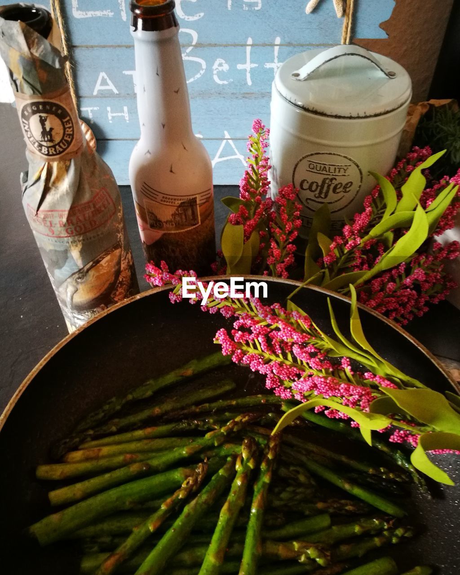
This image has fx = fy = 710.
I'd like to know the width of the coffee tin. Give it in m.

approximately 0.098 m

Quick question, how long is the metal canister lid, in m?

approximately 0.101 m

